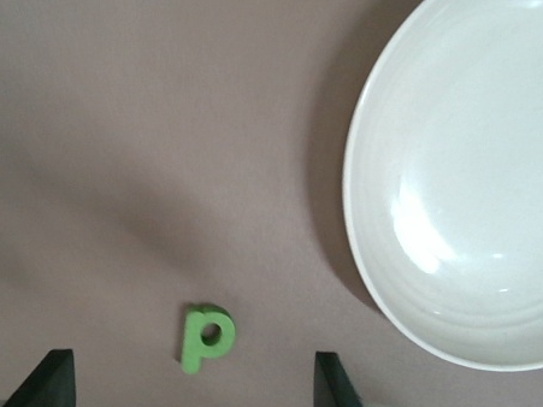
[request] how far r the fingers from the green p-shaped letter
I need it in centimeters.
[reply] 5.9 centimeters
